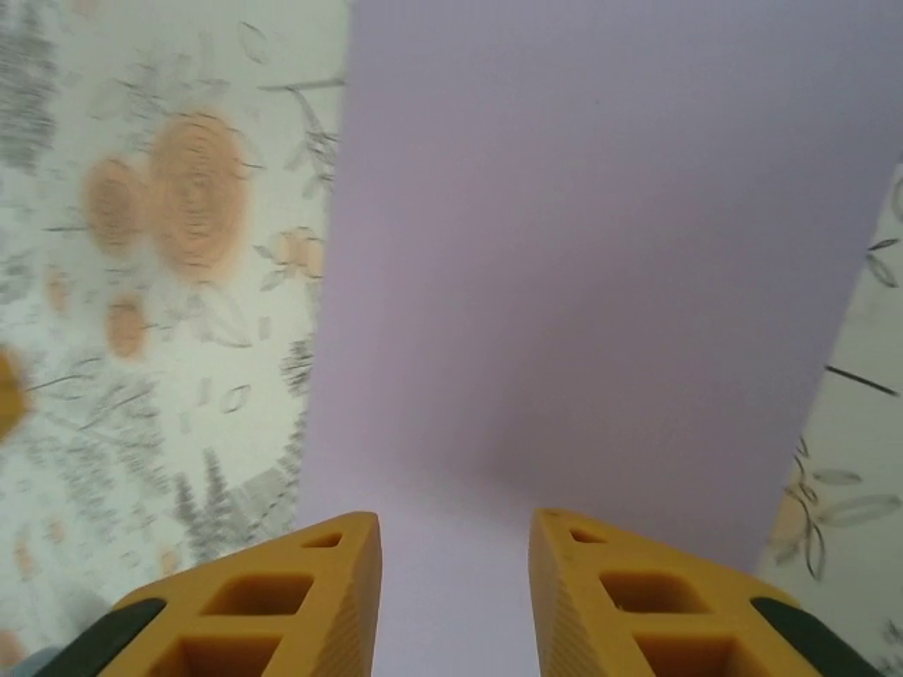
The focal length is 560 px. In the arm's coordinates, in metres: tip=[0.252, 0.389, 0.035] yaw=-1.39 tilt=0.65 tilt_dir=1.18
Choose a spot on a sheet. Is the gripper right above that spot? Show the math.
Sheet: pixel (593, 240)
Going straight down, the gripper lands at: (514, 495)
Gap right in the image ≈ 0.014 m
Gap up in the image ≈ 0.050 m
Image right, in the arm's axes = (cos(yaw), sin(yaw)) = (cos(-1.39), sin(-1.39)) = (0.180, -0.984)
Image up, in the arm's axes = (-sin(yaw), cos(yaw)) = (0.984, 0.180)
Move = gap right × image right + gap up × image up = 0.014 × (0.180, -0.984) + 0.050 × (0.984, 0.180) = (0.052, -0.005) m
Target = tip + move = (0.252, 0.389) + (0.052, -0.005) = (0.304, 0.384) m
Length of the move = √(0.052² + (-0.005)²) = 0.052 m
Lined up (within 0.02 m)? 0.052 ≥ 0.02, so no
